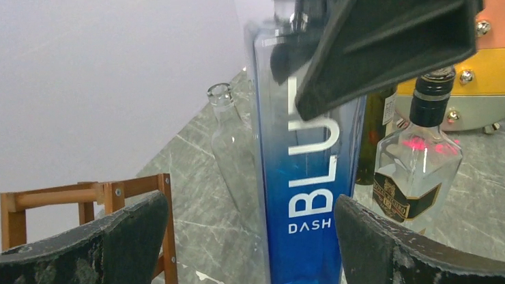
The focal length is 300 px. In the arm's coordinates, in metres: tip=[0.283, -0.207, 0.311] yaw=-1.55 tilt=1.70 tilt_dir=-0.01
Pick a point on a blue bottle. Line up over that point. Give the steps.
Blue bottle: at (308, 150)
Where the gripper would land: (280, 282)
Offset right in the picture ≈ 0.033 m
Offset up in the picture ≈ 0.032 m
Picture right, in the arm's axes = (cos(yaw), sin(yaw)) = (cos(-1.55), sin(-1.55)) = (0.021, -1.000)
Picture up, in the arm's axes = (-sin(yaw), cos(yaw)) = (1.000, 0.021)
Move = offset right · picture right + offset up · picture up = 0.033 · (0.021, -1.000) + 0.032 · (1.000, 0.021) = (0.033, -0.032) m
Goal = tip + move = (0.283, -0.207) + (0.033, -0.032) = (0.316, -0.239) m
Distance to move = √(0.033² + (-0.032)²) = 0.046 m
Lined up before the move (within 0.02 m)? 0.046 ≥ 0.02, so no
